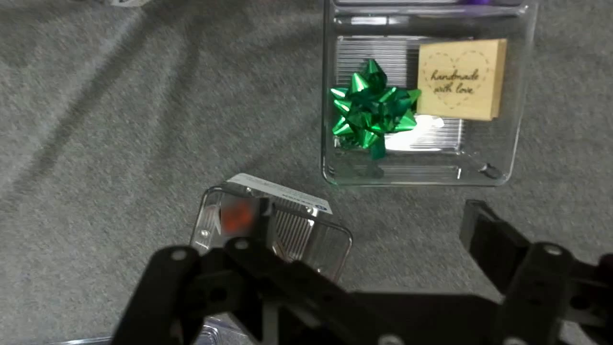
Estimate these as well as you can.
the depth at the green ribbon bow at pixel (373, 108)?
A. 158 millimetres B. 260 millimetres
B
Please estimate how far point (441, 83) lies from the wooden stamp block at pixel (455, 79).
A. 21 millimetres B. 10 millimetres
B
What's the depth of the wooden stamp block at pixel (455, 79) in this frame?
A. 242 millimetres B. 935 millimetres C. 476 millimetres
A
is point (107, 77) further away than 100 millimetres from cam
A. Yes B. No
A
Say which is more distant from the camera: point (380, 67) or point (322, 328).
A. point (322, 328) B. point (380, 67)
B
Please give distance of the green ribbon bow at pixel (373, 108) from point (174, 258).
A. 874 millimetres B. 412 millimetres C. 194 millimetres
C
